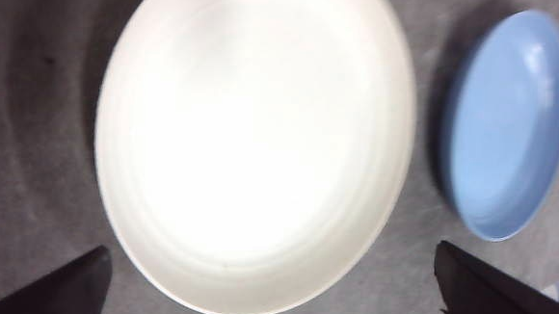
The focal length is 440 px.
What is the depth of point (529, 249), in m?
0.50
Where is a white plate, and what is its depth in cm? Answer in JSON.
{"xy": [253, 116], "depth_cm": 25.2}
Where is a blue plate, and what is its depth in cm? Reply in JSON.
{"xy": [514, 125], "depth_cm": 41.4}
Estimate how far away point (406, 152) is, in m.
0.32
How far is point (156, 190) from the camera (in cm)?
22.4
